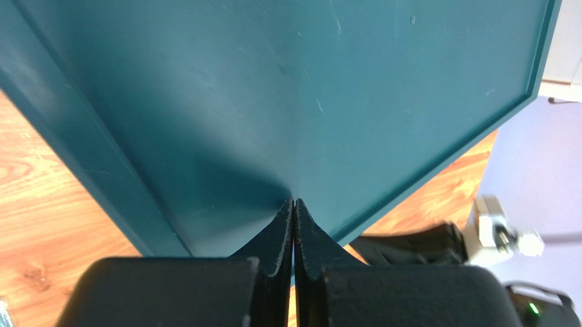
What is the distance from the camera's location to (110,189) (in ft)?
0.326

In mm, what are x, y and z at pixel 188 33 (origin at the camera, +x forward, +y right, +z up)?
(94, -34, 43)

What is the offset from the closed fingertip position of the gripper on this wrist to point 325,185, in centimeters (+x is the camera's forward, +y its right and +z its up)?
(1.2, 1.7, 0.9)

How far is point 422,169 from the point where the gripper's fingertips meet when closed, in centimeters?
11.4

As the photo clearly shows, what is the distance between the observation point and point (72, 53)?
0.081 meters

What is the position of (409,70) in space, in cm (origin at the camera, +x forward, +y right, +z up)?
(16.3, 6.4, 5.3)

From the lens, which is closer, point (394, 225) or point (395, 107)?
point (395, 107)

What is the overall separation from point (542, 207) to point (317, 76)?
29.13 inches

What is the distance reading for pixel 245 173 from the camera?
128mm

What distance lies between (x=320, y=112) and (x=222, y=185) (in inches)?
2.21

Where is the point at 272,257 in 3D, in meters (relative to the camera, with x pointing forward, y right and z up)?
(0.079, -0.006, -0.024)

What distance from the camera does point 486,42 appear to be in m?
0.193

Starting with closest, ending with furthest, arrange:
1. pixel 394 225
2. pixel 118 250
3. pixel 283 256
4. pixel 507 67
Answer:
pixel 283 256
pixel 507 67
pixel 118 250
pixel 394 225

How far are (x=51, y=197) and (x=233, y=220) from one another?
0.190m

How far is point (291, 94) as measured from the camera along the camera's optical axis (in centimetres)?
12.6

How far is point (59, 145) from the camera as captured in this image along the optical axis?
0.288ft

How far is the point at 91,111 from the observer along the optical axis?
8.8cm

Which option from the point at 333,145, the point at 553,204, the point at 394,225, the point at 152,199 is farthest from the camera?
the point at 553,204

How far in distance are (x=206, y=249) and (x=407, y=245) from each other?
0.949 ft

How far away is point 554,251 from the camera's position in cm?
63.3

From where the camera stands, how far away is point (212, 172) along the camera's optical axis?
0.119 meters

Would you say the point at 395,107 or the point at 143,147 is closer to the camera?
the point at 143,147

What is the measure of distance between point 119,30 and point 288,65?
0.197 ft

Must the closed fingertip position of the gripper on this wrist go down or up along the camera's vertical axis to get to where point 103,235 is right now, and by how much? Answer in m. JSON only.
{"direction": "down", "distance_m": 0.044}

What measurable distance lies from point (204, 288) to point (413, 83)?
0.555ft

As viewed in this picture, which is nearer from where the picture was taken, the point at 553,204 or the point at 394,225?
the point at 394,225

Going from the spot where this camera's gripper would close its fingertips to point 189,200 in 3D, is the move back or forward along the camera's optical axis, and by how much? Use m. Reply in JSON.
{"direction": "back", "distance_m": 0.031}
